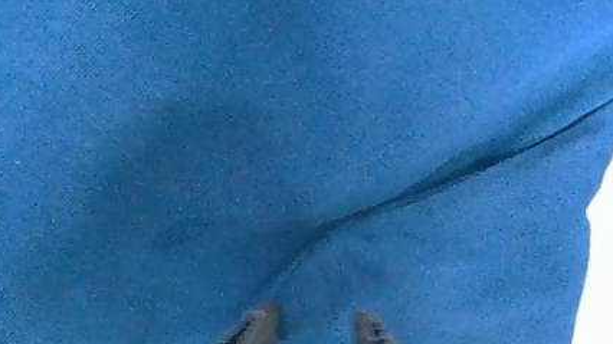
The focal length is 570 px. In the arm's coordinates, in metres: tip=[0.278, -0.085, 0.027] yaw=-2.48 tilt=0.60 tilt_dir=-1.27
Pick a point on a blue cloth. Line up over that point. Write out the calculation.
Blue cloth: pixel (163, 118)
Where the gripper would land: (304, 301)
Offset right in the picture ~ -0.034 m
Offset up in the picture ~ 0.053 m
Picture right, in the arm's axes = (cos(yaw), sin(yaw)) = (cos(-2.48), sin(-2.48)) = (-0.789, -0.614)
Picture up, in the arm's axes = (-sin(yaw), cos(yaw)) = (0.614, -0.789)
Move = offset right * picture right + offset up * picture up = -0.034 * (-0.789, -0.614) + 0.053 * (0.614, -0.789) = (0.059, -0.021) m
New position = tip + move = (0.278, -0.085) + (0.059, -0.021) = (0.337, -0.106) m
Length of the move = sqrt(0.059**2 + (-0.021)**2) = 0.063 m
Lined up before moving (within 0.02 m)? 0.063 >= 0.02, so no
